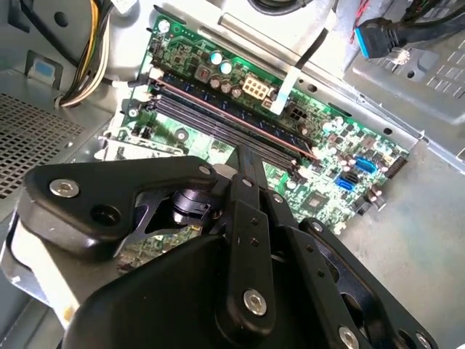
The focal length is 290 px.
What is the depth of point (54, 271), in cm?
6.2
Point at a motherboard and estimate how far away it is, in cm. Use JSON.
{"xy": [205, 101], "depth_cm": 20.9}
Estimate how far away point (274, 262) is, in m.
0.091
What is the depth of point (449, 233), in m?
0.210
